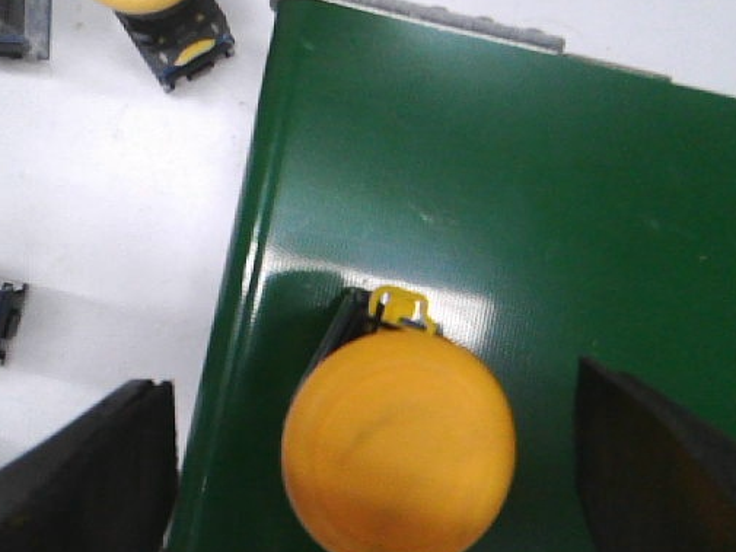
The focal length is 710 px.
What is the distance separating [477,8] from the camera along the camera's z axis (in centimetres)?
26.2

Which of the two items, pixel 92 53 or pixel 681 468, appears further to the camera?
pixel 92 53

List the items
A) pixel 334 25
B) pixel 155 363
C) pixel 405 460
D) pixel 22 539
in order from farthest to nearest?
pixel 155 363
pixel 334 25
pixel 405 460
pixel 22 539

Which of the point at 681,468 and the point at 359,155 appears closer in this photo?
the point at 681,468

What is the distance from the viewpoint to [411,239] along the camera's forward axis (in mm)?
191

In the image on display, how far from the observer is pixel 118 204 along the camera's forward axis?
25.1cm

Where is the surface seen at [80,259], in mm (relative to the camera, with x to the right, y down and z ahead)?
(-99, -6, 249)

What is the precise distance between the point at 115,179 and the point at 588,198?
0.159m

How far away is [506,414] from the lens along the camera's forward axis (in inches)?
5.17

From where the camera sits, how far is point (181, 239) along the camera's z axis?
0.252m

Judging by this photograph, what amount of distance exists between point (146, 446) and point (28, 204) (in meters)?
0.174

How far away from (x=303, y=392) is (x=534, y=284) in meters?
0.087

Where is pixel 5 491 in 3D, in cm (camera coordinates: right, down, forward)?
(-3.8, 2.3, 7.7)

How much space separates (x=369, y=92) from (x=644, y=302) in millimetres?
95

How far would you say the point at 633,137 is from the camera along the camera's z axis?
19.7 cm

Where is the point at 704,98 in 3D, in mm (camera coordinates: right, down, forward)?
(94, -50, 199)

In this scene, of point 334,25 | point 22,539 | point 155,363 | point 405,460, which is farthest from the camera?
point 155,363

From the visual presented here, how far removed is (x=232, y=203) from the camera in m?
0.254

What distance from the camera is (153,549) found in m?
0.106

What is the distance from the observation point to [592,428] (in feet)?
0.380

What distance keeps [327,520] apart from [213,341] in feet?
0.254

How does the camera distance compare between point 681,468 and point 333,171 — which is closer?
point 681,468

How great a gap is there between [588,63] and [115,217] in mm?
163
